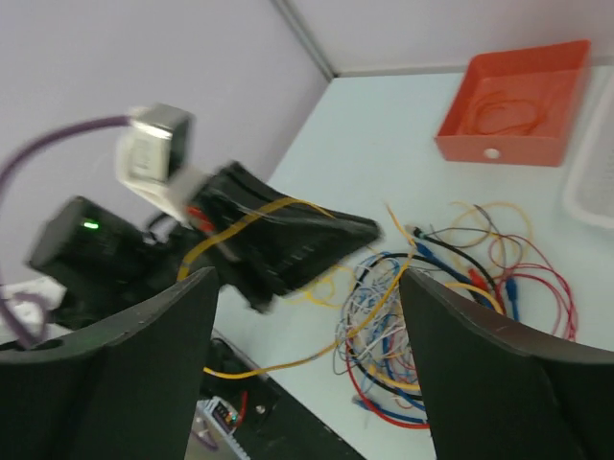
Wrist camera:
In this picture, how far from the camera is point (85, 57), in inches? Depth: 26.1 in.
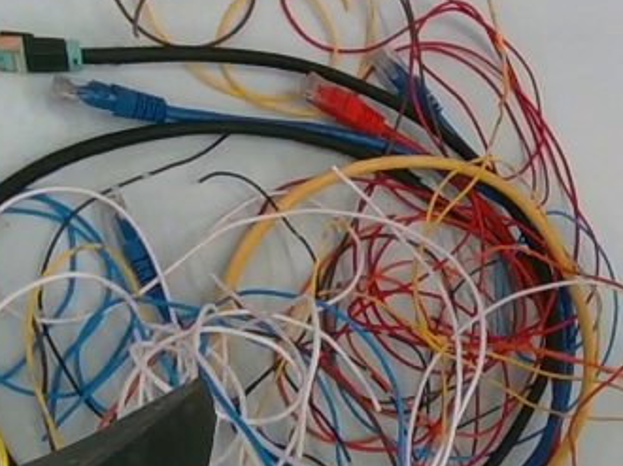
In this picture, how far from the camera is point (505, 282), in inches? Depth: 14.5 in.
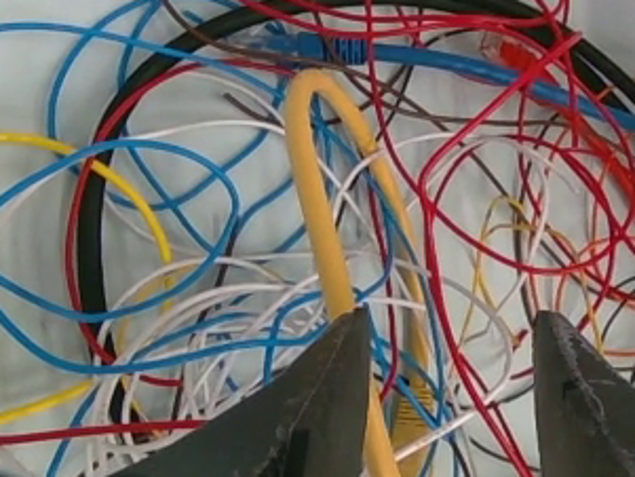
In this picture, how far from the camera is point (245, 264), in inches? Depth: 10.2 in.
